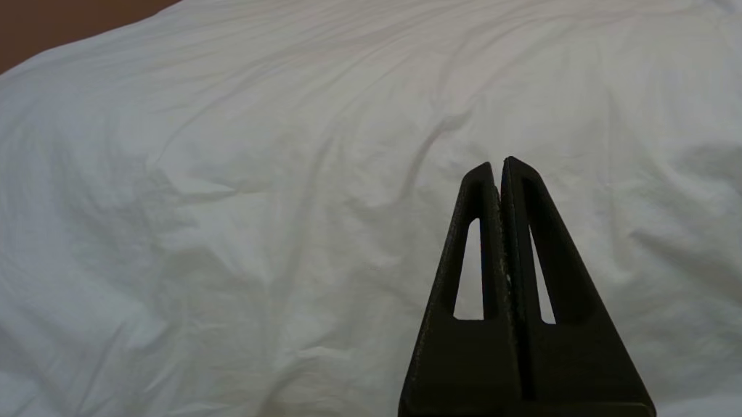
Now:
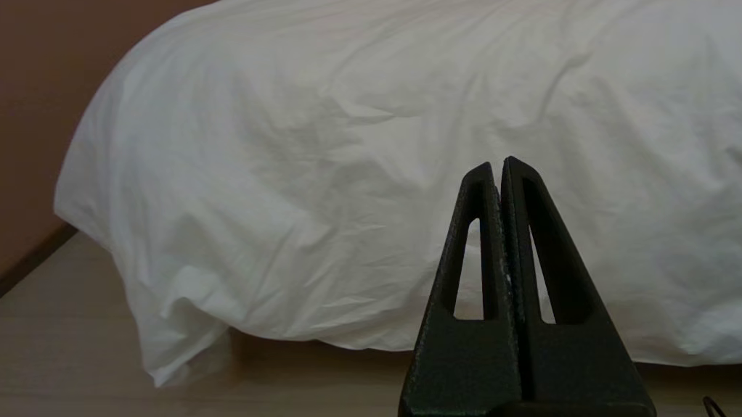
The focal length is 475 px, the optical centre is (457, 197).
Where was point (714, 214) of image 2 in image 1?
[622, 310]
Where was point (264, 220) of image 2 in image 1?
[87, 317]
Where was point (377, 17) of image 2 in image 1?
[249, 60]
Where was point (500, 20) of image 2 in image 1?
[373, 68]
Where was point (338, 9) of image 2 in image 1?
[213, 48]
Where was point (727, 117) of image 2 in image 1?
[633, 192]
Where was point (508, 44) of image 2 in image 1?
[374, 101]
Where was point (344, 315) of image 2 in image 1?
out of view
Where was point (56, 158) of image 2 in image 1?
out of view
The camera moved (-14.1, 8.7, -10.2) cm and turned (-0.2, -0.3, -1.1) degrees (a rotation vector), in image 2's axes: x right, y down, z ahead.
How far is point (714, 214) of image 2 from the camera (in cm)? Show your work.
Same point in image 1: (622, 310)
Lens distortion: small
Without the rotation = (622, 310) rotated by (0.2, 0.3, 1.1) degrees = (622, 312)
Parallax in y = 312 − 214 = 98 px
Pixels from centre = 312 − 197 = 115 px
Depth = (focal length × move down − pixels from centre × move ahead) / parallax = (475 × 8.7 − 115 × (-10.2)) / 98 = (4132.5 − (-1173)) / 98 = 5305.5 / 98 = 54.1 cm
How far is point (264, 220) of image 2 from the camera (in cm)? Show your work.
Same point in image 1: (87, 317)
Lens distortion: small
Without the rotation = (87, 317) rotated by (0.2, 0.3, 1.1) degrees = (89, 308)
Parallax in x = 89 − 264 = -175 px
Pixels from centre = 89 − 457 = -368 px
Depth = (focal length × move right − pixels from centre × move ahead) / parallax = (475 × (-14.1) − (-368) × (-10.2)) / (-175) = (-6697.5 − 3753.6) / (-175) = -10451.1 / (-175) = 59.7 cm
